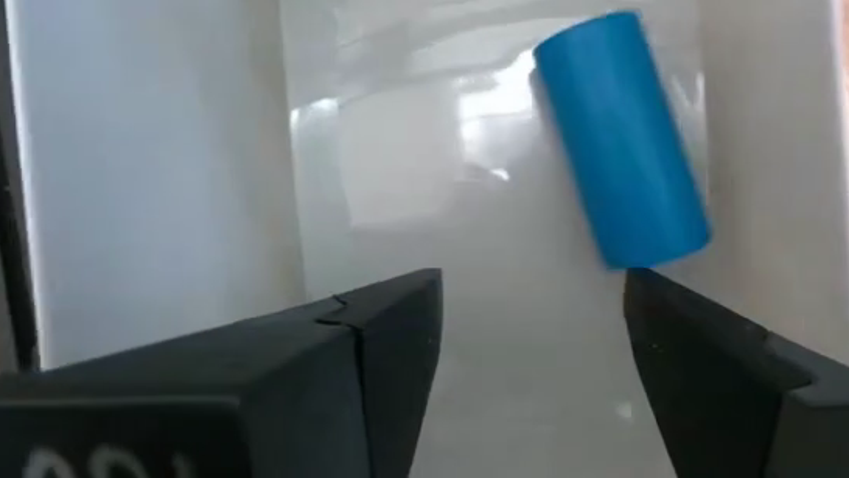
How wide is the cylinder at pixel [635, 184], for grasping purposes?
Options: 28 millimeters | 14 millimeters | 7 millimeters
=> 28 millimeters
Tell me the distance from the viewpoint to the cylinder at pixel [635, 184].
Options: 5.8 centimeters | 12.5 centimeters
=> 12.5 centimeters
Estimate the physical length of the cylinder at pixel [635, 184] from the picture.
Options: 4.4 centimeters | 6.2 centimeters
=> 6.2 centimeters
